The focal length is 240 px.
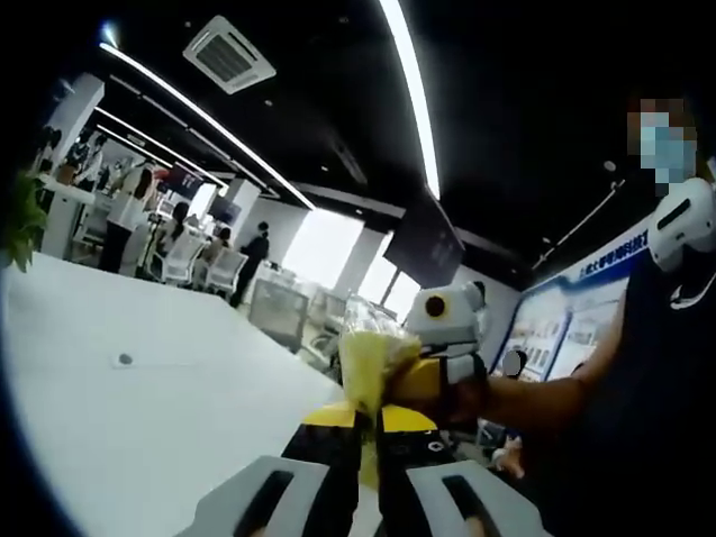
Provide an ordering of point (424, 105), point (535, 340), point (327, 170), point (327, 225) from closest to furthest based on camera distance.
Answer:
point (424, 105)
point (535, 340)
point (327, 170)
point (327, 225)

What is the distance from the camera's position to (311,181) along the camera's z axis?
14.892 ft

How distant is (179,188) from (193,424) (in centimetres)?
308.8

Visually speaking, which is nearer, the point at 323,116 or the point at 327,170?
the point at 323,116

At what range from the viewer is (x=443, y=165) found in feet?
8.232

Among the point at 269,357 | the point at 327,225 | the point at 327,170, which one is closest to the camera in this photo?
the point at 269,357

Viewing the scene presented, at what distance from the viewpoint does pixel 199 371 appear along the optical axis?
43.9 cm

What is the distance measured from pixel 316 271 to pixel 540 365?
4240 millimetres

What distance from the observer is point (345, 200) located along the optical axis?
433.8cm

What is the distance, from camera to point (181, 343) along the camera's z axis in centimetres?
50.3

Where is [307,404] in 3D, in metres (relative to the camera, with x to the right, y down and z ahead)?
(-0.143, 0.368, 0.563)

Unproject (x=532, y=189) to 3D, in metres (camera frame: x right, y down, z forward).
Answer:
(1.882, -0.930, 1.999)

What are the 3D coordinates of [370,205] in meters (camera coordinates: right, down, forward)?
(0.213, -1.142, 4.181)

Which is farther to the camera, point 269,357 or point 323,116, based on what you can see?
point 323,116

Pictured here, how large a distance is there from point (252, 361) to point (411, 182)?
3.282 metres

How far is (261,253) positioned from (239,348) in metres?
2.828

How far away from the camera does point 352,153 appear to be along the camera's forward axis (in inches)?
123.98

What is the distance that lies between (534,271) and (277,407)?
12.272 ft

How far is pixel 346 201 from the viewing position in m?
4.327

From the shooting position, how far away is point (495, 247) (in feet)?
10.130

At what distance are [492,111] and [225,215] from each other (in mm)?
3463

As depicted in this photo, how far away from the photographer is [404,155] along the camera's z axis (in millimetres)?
2790

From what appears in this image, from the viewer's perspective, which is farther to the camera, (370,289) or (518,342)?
(370,289)
